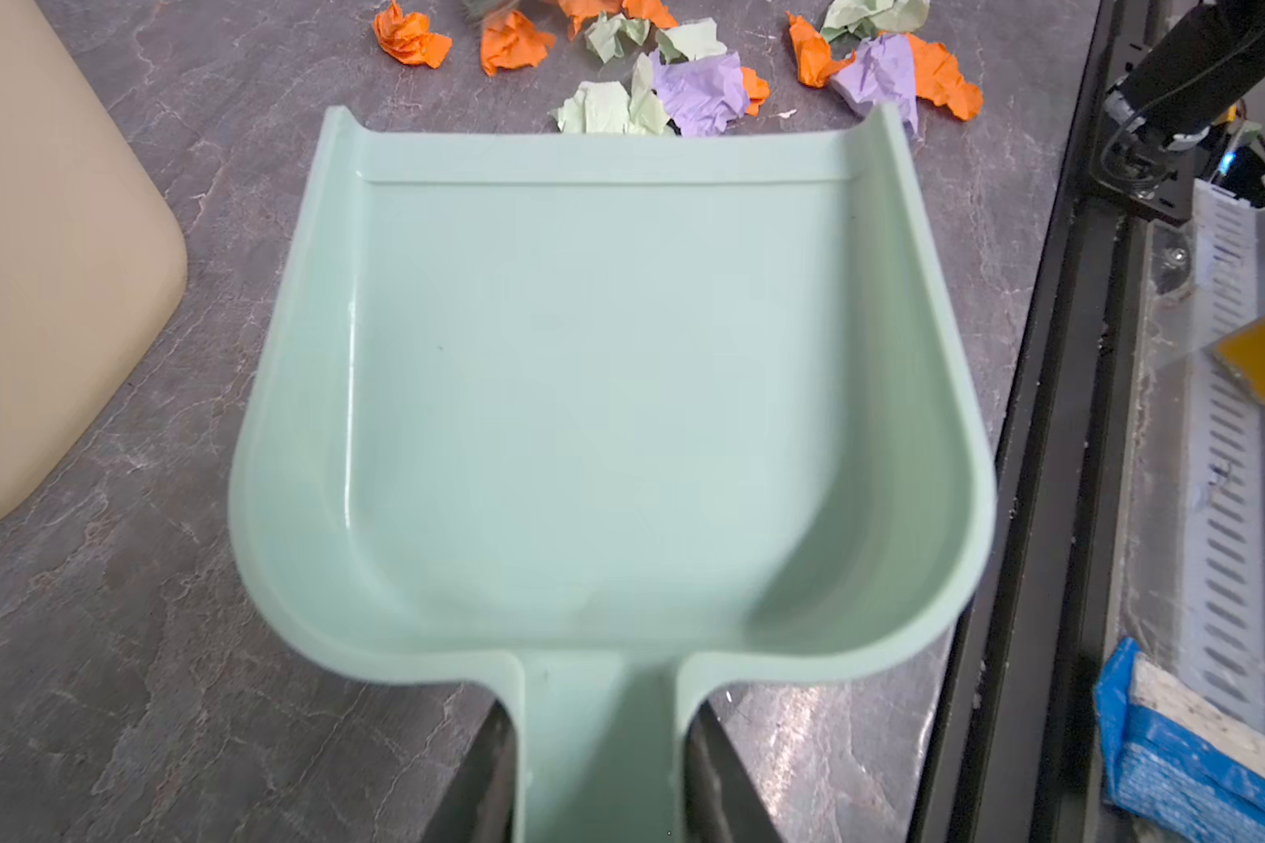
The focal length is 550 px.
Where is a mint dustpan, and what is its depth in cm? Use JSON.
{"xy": [611, 476], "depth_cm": 12.5}
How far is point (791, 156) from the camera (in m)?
0.142
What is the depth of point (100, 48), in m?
0.346
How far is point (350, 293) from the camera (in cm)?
13.4
